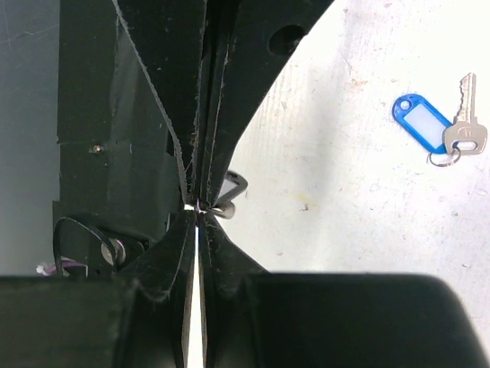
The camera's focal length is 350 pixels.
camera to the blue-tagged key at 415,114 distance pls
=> 24.1 cm
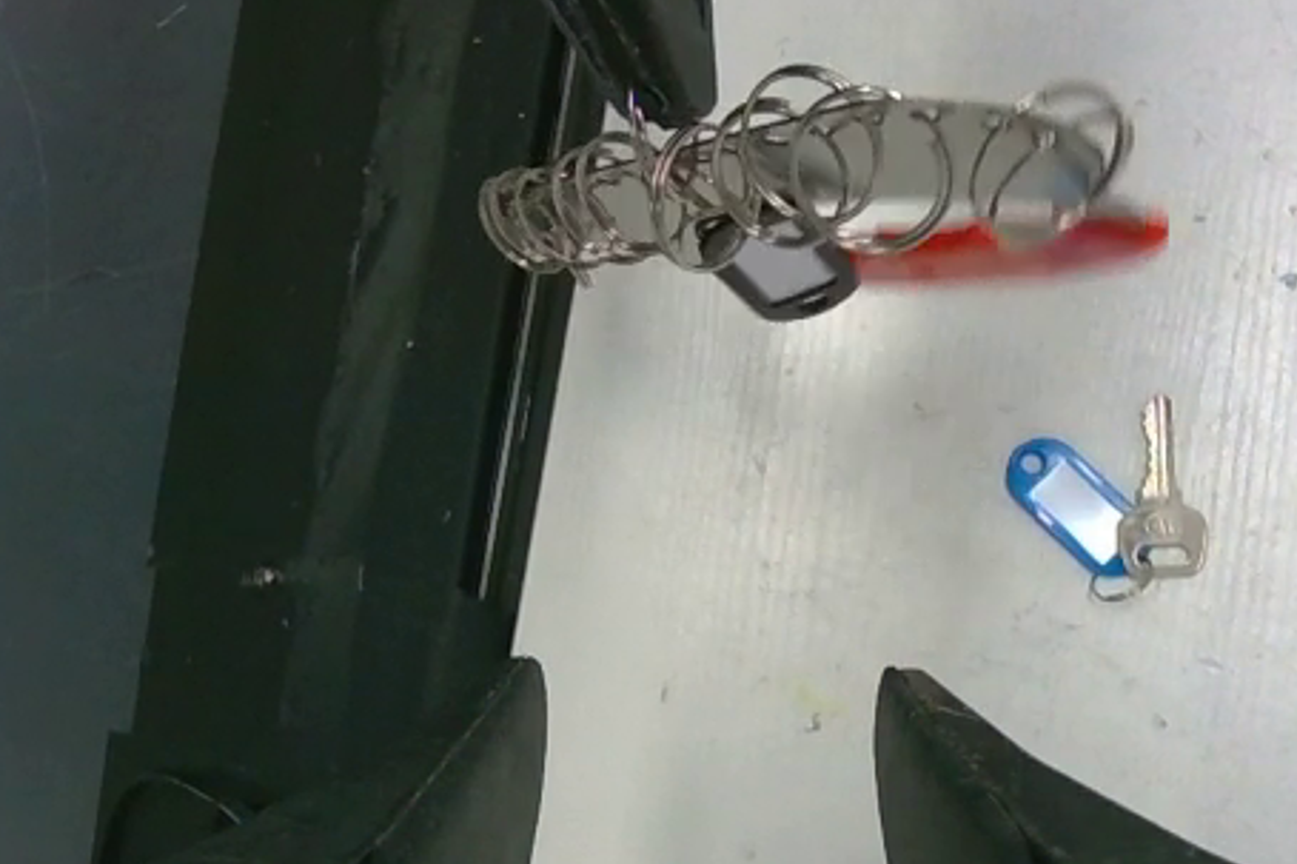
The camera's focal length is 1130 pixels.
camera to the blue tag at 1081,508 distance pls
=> 33.0 cm
